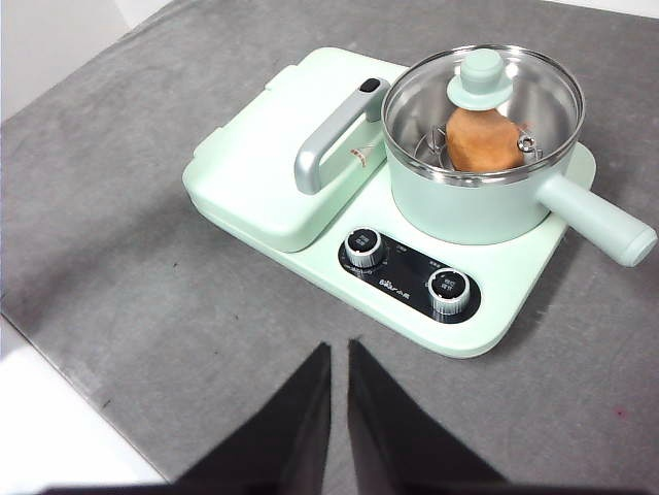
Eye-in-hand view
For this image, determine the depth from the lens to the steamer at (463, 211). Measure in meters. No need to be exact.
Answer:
approximately 0.37 meters
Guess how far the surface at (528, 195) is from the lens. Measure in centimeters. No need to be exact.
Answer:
approximately 36 centimeters
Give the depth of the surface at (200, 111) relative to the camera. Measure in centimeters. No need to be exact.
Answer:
approximately 69 centimeters
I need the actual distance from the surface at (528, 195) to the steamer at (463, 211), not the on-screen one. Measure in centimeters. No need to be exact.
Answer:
approximately 5 centimeters
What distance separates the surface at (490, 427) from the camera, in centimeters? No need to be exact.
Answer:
approximately 38 centimeters
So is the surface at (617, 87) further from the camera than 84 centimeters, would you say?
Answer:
no
